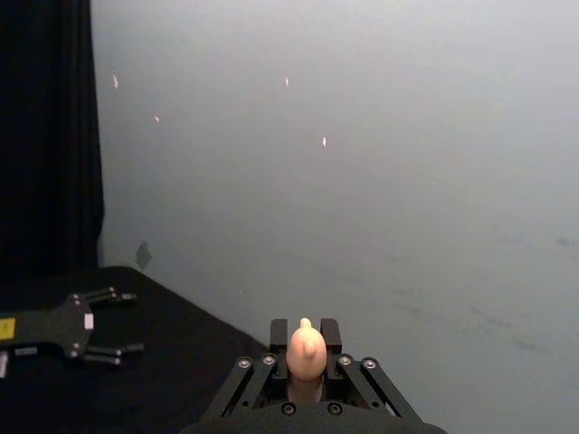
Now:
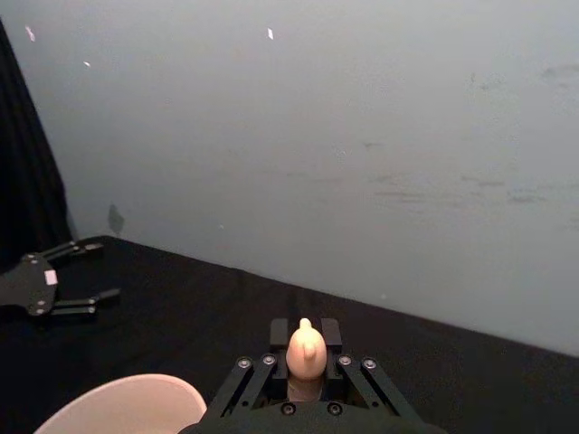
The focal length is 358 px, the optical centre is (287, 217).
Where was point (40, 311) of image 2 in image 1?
[74, 354]
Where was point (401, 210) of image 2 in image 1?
[412, 323]
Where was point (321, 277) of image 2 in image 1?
hidden
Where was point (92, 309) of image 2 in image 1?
[118, 361]
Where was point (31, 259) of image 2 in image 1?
[75, 299]
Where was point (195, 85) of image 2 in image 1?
[248, 163]
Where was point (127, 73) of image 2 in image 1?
[189, 136]
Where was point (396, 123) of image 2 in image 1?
[421, 246]
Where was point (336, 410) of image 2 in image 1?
on the gripper
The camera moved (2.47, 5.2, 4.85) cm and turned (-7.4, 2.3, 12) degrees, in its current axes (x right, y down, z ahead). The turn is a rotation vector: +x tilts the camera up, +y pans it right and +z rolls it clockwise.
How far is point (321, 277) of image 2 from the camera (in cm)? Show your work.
In image 1: hidden, so can't triangulate
Depth by eye ~ 53.8 cm
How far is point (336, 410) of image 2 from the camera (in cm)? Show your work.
In image 1: it moves with the camera, so can't triangulate
Depth by eye ~ 9.8 cm
